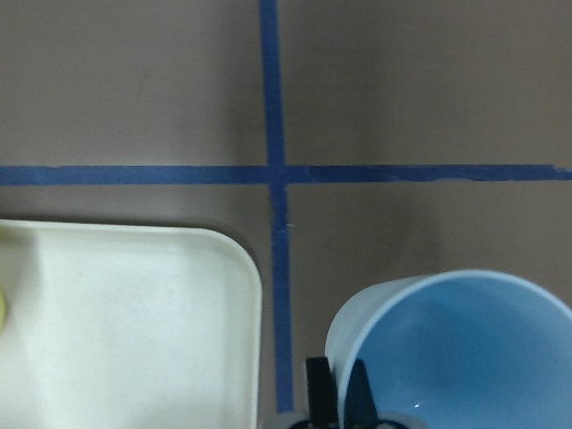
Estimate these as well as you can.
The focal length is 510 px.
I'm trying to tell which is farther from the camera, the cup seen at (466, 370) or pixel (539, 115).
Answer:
pixel (539, 115)
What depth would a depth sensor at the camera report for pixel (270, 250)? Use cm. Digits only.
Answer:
29.1
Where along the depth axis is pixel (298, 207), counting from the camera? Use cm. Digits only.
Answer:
29.2
